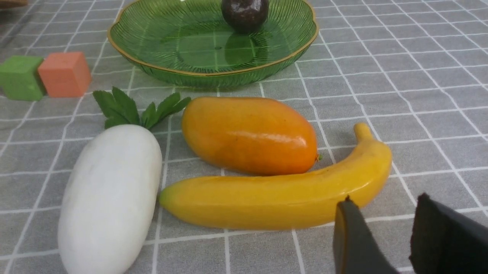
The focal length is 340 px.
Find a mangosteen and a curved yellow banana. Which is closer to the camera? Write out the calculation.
Mangosteen: at (244, 12), depth ≈ 43.7 cm
Curved yellow banana: at (283, 202), depth ≈ 22.8 cm
Depths: 22.8 < 43.7
Closer to the camera: curved yellow banana
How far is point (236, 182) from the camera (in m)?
0.24
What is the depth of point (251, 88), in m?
0.39
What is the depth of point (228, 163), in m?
0.28
